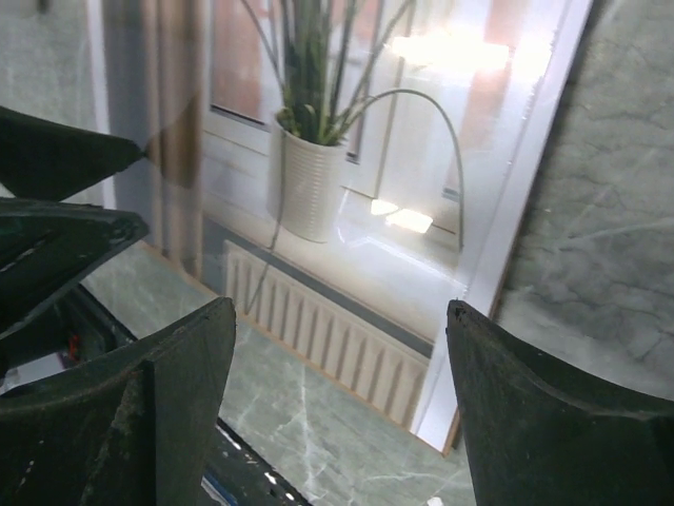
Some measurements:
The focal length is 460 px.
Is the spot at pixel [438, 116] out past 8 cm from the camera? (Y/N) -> Y
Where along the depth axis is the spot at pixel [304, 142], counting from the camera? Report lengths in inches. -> Its depth is about 7.9 in.
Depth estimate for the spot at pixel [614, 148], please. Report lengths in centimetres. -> Around 12.6 cm.
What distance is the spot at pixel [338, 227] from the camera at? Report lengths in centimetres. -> It's about 20.0 cm away.
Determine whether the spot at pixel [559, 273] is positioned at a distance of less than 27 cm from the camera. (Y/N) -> Y
